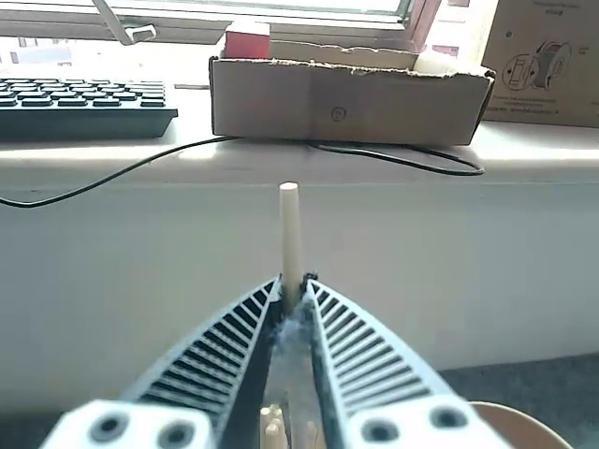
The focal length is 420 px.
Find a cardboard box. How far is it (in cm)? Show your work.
Pixel: (347, 98)
Opposite edges: (211, 87), (486, 99)
Span in the image = √((486 − 211)² + (99 − 87)²) = 275 px
Actual span ≈ 17.9 cm
Depth = focal length × actual span / span in the image = 420 × 17.9 / 275 = 27.3 cm
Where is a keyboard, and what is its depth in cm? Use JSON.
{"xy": [84, 93], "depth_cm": 28.3}
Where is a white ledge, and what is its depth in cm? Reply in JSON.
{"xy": [300, 169], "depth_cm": 28.8}
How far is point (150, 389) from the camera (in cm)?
8.8
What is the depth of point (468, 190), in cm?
34.5
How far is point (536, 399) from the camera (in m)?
0.452
